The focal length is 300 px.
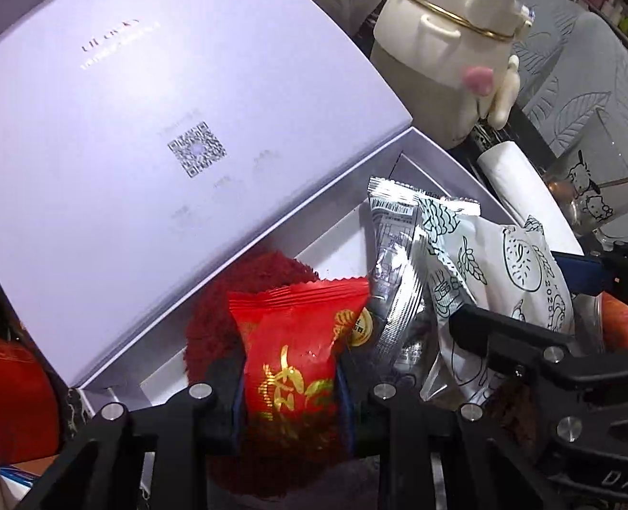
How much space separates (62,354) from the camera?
8.5cm

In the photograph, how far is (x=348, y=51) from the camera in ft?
0.44

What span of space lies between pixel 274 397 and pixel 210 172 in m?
0.09

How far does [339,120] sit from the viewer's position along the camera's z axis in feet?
0.43

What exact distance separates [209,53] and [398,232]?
0.12 m

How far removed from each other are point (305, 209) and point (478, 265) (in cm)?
7.6

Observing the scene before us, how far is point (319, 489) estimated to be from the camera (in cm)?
12.5

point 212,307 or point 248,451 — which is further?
point 212,307

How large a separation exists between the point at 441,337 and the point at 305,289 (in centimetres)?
5.7

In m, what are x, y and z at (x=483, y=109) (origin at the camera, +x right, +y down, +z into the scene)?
(0.111, -0.092, 0.150)

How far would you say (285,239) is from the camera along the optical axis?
138mm

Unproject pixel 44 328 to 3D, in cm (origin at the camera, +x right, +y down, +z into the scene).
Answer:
(-11.3, 3.1, 8.2)

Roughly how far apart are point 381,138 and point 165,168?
10.4 centimetres

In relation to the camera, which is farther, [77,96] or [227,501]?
[227,501]

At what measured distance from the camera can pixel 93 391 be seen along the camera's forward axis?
0.10m

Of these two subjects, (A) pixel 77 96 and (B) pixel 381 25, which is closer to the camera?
(A) pixel 77 96

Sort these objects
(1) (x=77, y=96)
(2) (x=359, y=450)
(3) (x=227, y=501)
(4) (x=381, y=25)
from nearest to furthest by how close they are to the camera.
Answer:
(2) (x=359, y=450), (1) (x=77, y=96), (3) (x=227, y=501), (4) (x=381, y=25)

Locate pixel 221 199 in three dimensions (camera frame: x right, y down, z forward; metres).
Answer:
(-0.037, -0.022, 0.111)

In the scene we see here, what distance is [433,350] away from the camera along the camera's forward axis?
0.11 metres

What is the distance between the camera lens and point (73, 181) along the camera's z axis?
0.289 feet

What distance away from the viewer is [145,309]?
10.0 cm

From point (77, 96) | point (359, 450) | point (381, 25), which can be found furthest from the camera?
point (381, 25)

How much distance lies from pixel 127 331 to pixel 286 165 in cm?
9.6
